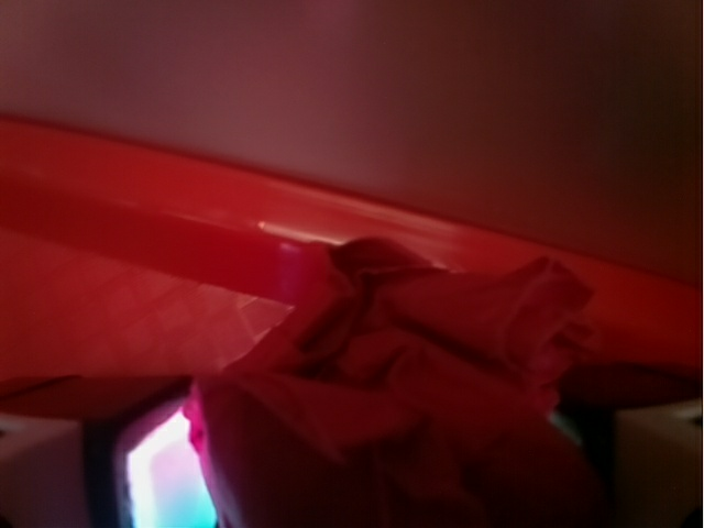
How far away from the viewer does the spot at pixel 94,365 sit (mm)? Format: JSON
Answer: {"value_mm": 77}
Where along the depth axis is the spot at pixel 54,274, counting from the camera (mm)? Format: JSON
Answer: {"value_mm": 82}
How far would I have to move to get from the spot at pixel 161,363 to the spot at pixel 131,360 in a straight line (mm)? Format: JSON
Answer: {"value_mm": 7}
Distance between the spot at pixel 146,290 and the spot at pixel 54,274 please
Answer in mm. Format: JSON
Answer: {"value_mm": 26}
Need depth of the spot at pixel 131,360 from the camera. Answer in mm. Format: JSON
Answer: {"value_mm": 77}
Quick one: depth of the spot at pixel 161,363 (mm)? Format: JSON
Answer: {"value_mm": 77}
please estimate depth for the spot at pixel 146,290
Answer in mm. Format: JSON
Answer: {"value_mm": 78}
